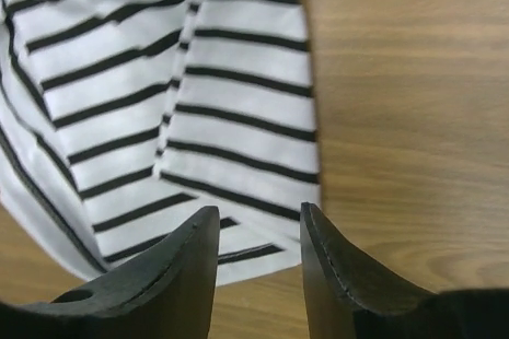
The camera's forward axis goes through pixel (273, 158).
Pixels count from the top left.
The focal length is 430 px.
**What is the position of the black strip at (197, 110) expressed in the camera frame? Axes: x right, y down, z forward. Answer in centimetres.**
(-3.5, -2.2, 20.0)

